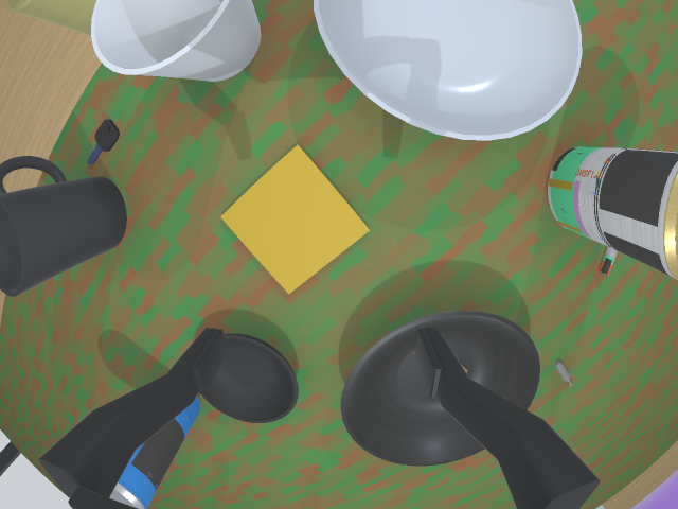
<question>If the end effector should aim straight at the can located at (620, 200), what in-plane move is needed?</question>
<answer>6.1 inches right and 2.1 inches up in the gripper's frame.</answer>
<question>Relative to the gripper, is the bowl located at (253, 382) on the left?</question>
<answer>Yes.</answer>
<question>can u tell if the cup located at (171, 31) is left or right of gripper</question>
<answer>Confirmed: left.</answer>
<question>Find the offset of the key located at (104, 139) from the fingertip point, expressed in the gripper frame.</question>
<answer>Roughly 7.4 inches left, 3.7 inches up and 4.9 inches forward.</answer>
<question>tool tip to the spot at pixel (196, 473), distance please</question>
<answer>Distance is 14.4 inches.</answer>
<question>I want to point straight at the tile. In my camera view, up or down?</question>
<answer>It's up.</answer>
